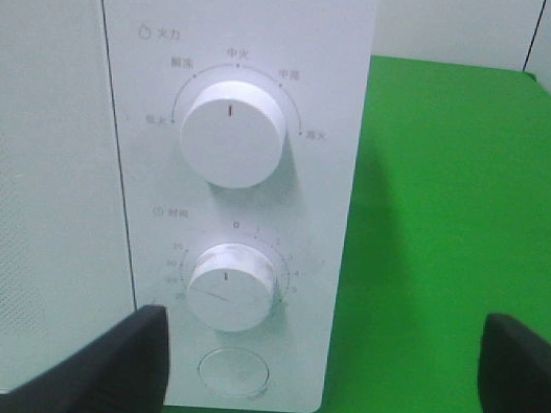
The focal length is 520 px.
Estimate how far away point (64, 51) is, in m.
0.186
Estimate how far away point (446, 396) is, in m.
0.326
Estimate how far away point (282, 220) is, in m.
0.222
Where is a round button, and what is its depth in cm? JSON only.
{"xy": [233, 373], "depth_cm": 26.9}
